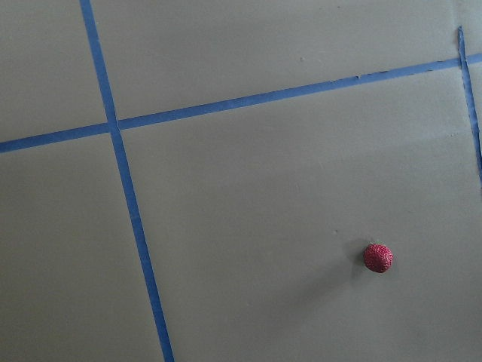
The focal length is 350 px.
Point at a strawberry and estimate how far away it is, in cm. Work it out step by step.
Pixel: (378, 258)
Edges: (374, 271), (381, 244)
Size in pixels = sqrt((381 - 374)**2 + (271 - 244)**2) = 28 px
Real size ~ 3.0 cm
Depth = focal length * real size / size in pixels = 350 * 3.0 / 28 = 37.5 cm
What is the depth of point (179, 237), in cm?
36.0
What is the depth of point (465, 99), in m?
0.407
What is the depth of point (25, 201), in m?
0.336
